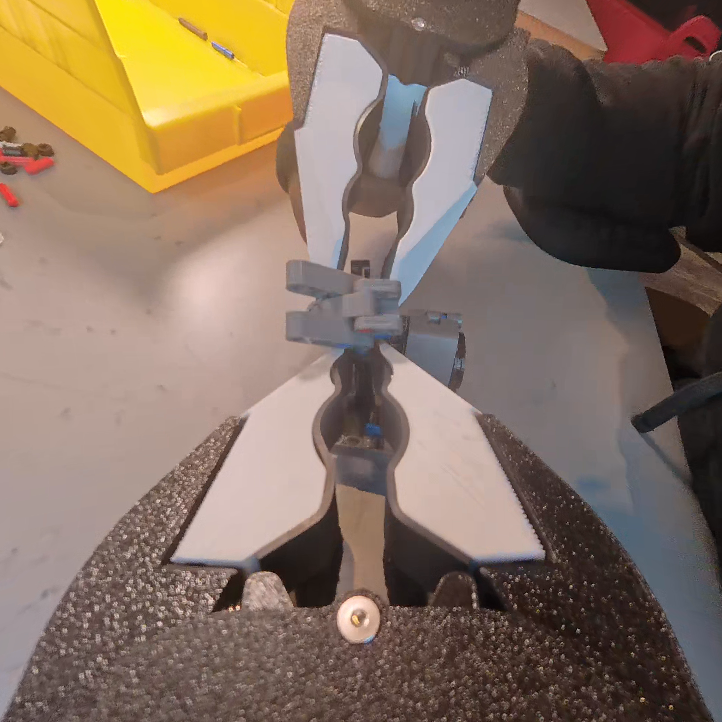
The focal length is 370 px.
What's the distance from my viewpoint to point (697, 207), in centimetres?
Point (697, 207) sits about 30.1 cm away.

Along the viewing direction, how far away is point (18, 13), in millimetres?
It's about 197 mm away.

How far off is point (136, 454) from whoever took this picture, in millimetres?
The camera is 161 mm from point (136, 454).

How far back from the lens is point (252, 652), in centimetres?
4.6 cm from the camera.

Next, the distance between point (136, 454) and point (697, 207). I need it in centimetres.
Best guess: 42.6 cm.

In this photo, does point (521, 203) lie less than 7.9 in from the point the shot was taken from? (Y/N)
N.

